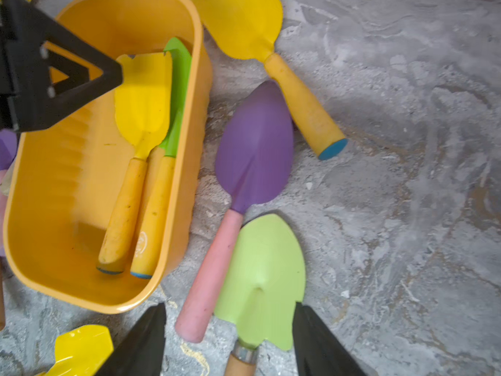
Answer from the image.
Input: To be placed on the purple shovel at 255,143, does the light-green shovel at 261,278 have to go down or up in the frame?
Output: up
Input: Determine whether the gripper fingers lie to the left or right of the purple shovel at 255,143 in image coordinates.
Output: left
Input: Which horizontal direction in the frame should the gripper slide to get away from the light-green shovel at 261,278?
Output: left
